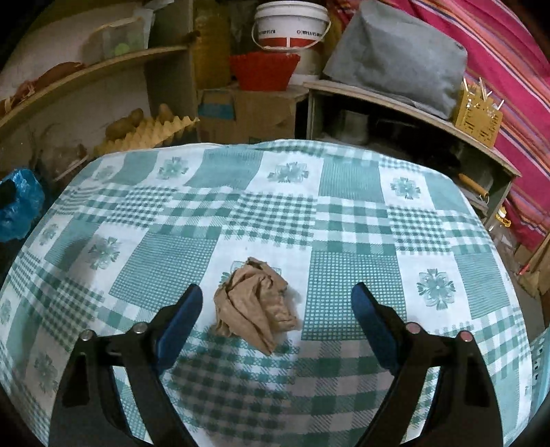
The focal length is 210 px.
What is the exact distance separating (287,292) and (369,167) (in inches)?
8.44

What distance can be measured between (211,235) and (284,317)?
0.338 feet

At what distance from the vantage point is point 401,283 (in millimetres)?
149

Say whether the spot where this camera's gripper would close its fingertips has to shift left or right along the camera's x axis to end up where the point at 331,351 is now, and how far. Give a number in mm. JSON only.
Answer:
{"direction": "right", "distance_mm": 34}

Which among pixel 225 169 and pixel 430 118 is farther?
pixel 430 118

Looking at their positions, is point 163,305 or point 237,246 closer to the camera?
point 163,305

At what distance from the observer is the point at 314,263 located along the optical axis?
165mm

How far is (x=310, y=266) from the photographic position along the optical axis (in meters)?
0.163

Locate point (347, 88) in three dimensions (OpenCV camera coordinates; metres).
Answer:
(0.220, -0.423, 0.523)

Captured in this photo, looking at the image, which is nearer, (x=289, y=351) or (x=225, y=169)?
(x=289, y=351)

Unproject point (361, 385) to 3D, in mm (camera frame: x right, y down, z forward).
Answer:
(53, 99, 96)

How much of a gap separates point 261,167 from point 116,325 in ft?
0.765

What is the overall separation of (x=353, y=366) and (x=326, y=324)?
36 mm

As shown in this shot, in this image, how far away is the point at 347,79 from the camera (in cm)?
61.2

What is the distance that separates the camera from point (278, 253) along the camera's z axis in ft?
0.560

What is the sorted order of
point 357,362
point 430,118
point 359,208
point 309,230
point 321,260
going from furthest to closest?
point 430,118 → point 359,208 → point 309,230 → point 321,260 → point 357,362

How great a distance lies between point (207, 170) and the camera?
25.7cm

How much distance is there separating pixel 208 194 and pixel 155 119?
65.0cm

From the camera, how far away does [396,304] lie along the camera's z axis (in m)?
0.136

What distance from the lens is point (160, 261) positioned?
0.525ft

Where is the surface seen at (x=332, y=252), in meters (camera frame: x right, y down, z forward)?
(0.048, 0.023, 0.173)

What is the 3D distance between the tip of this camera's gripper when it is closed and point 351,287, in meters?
0.061

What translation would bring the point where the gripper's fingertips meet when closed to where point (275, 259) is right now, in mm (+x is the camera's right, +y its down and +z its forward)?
(-2, -10, 38)

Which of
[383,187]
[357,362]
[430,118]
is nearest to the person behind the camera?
[357,362]

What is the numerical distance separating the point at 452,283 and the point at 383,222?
99 millimetres

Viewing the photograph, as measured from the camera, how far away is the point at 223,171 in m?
0.254

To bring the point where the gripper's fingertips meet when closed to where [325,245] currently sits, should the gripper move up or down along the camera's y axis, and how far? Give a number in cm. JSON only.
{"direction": "up", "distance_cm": 2.0}
